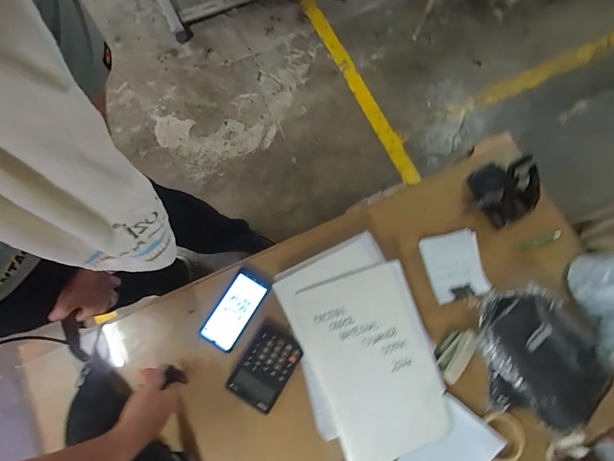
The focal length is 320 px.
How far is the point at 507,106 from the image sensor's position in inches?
70.03

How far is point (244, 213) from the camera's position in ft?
4.620

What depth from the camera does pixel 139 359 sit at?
2.101 ft

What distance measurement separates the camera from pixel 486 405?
640 millimetres

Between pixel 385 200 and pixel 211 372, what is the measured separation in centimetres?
54.3

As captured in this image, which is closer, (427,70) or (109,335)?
(109,335)

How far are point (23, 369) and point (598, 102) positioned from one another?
2432 mm

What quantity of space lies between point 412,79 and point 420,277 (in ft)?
4.043

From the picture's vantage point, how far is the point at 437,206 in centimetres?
75.7

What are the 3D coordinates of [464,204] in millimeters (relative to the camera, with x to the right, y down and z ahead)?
(374, -61, 751)

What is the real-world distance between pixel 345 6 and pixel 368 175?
3.329 feet

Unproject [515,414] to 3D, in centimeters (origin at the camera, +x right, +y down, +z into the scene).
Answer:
(43.2, 38.0, 65.5)

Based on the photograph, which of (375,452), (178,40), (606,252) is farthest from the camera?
(178,40)

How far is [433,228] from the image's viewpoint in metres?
0.743

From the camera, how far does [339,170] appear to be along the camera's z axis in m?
1.413

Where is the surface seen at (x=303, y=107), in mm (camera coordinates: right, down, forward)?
(-18, -590, 1519)

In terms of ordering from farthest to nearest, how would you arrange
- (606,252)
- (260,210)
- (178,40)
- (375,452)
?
(178,40) > (260,210) > (606,252) > (375,452)

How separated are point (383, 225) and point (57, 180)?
628 millimetres

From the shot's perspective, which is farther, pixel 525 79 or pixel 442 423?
pixel 525 79

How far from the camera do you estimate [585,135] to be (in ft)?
5.526

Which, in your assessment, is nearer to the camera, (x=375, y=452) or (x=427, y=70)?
(x=375, y=452)

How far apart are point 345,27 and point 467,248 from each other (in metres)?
1.479

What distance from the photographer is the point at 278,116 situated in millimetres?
1540
